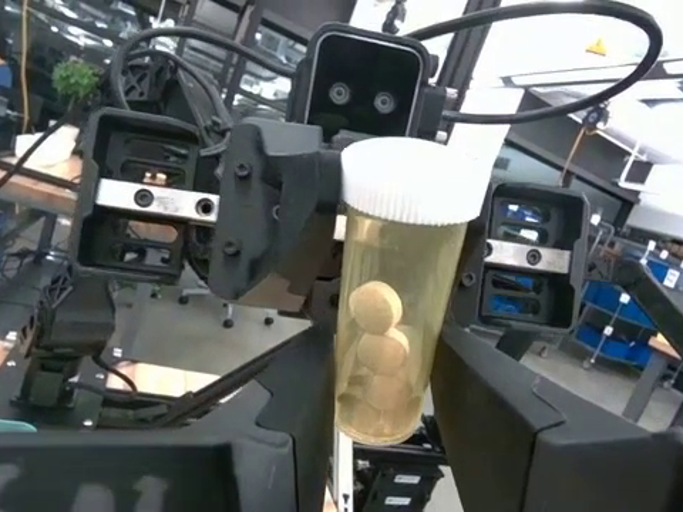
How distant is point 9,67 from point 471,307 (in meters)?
4.765

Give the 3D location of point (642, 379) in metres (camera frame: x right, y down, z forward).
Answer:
(1.923, 0.787, 2.926)

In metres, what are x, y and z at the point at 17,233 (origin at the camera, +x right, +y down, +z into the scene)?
(-1.732, -0.118, 2.428)

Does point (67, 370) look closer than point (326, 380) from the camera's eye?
No

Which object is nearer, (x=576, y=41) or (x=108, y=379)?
(x=108, y=379)

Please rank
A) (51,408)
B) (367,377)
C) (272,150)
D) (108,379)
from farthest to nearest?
1. (108,379)
2. (51,408)
3. (272,150)
4. (367,377)

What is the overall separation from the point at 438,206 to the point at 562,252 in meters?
0.119

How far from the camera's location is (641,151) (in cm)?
519.4

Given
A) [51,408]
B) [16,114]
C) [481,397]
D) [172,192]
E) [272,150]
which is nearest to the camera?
[481,397]

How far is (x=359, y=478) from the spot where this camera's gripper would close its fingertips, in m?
0.714

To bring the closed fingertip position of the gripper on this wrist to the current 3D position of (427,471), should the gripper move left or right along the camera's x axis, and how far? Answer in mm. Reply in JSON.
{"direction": "right", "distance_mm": 135}

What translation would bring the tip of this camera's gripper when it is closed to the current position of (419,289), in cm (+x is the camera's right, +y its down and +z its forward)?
(0.5, -1.4, -2.4)

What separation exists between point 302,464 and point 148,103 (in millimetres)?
425

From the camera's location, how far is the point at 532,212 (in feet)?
0.577

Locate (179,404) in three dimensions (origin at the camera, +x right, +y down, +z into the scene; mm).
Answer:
(-215, 198, 607)

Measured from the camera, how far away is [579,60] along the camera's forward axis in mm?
3929

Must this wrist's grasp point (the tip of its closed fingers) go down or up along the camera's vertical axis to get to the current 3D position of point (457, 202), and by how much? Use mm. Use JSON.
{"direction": "up", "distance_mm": 29}

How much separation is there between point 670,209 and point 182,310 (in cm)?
523.7

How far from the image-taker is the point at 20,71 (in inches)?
147.62

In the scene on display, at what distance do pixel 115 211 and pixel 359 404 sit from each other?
110mm

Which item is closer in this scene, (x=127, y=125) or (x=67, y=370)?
(x=127, y=125)

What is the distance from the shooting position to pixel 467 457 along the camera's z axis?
0.080 metres

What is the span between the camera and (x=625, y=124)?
196.99 inches

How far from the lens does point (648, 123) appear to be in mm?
4956

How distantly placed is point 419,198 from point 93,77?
3100mm

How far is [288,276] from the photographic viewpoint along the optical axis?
4.55 inches

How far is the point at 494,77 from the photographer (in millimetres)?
4013
